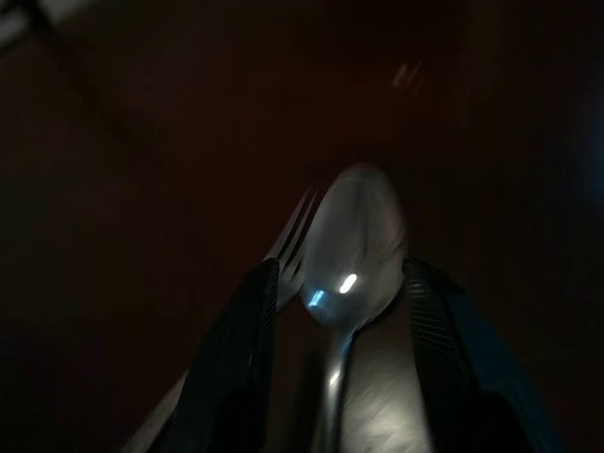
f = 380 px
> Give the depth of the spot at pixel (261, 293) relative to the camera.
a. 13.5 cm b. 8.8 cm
b
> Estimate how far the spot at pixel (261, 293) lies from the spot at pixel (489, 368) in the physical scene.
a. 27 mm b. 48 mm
b
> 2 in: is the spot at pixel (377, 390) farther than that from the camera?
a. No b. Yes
b
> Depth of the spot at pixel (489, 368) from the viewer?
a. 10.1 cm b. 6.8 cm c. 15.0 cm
b
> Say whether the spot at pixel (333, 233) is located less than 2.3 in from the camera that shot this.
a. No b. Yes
a
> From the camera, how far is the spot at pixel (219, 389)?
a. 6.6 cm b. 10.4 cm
a
